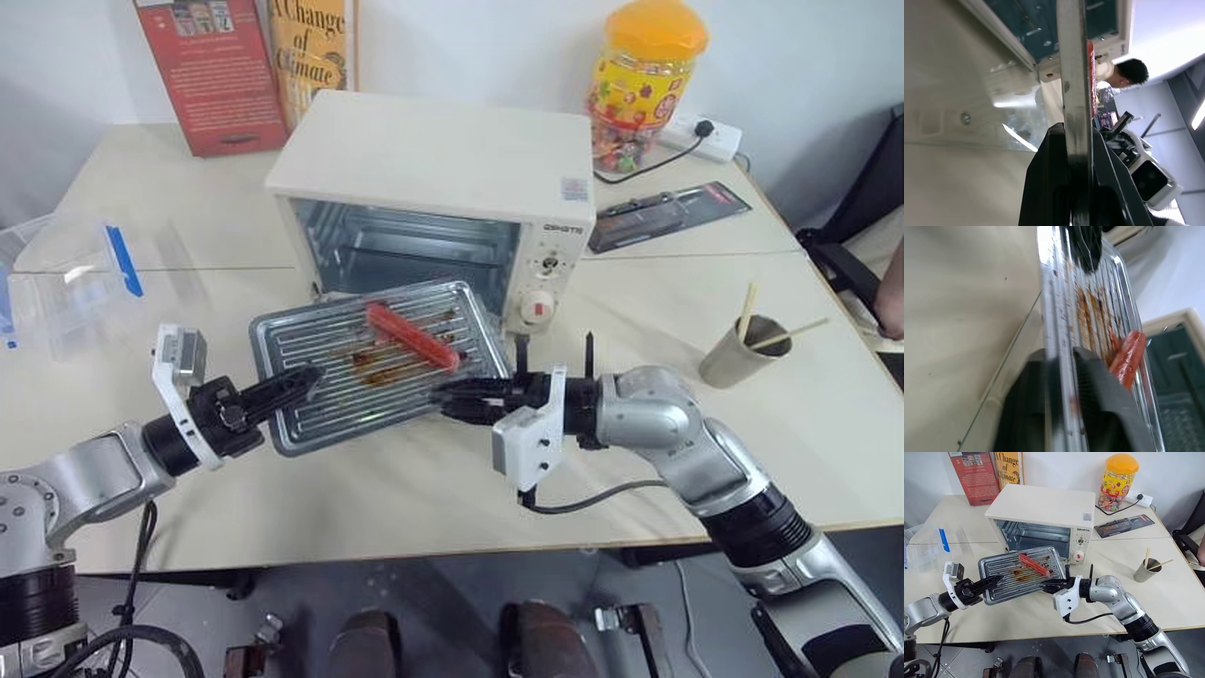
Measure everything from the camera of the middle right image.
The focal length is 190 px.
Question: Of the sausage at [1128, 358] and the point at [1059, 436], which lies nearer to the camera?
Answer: the point at [1059, 436]

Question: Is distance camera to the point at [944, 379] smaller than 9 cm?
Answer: no

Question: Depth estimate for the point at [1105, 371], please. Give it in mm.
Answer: 75 mm

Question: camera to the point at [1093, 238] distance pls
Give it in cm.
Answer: 15.4 cm

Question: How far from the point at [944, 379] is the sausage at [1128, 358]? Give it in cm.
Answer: 13.9 cm

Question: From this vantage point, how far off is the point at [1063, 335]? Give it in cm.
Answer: 10.0 cm

